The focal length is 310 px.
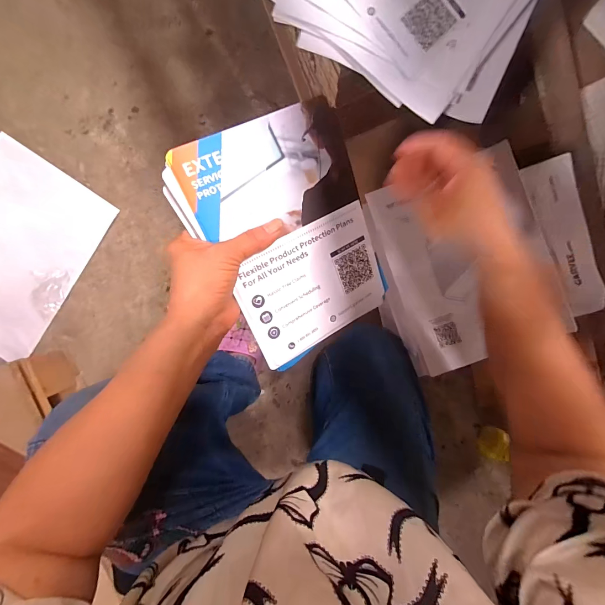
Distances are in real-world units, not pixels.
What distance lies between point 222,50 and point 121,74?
0.728 ft

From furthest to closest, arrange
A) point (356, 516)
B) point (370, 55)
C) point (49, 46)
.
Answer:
point (49, 46), point (370, 55), point (356, 516)

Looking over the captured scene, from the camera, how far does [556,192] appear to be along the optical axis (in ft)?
1.470

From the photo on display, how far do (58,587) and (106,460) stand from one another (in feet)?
0.252

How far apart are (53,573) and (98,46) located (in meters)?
0.896

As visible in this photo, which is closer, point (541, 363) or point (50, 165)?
point (541, 363)

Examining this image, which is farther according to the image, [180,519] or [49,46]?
[49,46]

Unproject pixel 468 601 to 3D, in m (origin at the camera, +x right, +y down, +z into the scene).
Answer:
(0.084, 0.150, 0.156)

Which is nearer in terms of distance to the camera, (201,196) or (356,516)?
(356,516)

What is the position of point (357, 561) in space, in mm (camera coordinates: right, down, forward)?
(37, 171, 205)

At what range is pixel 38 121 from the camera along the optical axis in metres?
0.677

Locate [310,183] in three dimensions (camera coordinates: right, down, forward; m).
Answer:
(0.008, -0.113, 0.291)

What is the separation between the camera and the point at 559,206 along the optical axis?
1.467 ft

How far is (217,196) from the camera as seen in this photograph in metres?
0.264

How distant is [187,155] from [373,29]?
0.235 metres

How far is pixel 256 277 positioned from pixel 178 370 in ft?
0.342

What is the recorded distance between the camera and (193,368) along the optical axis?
0.251 metres

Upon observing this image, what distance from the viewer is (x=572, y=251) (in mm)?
454

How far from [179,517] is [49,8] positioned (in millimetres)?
1002

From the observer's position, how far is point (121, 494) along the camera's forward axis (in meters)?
0.243

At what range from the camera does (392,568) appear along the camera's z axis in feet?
0.617

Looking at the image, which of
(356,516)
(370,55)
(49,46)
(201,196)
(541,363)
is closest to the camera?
(356,516)

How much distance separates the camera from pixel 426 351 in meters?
0.454
